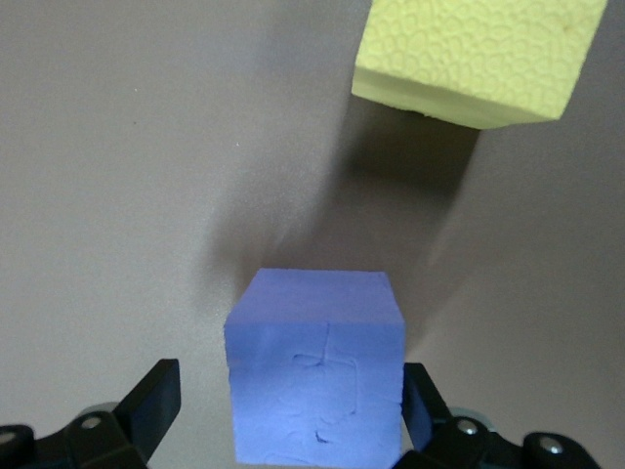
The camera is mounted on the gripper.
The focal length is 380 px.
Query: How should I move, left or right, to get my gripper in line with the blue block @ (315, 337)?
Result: right
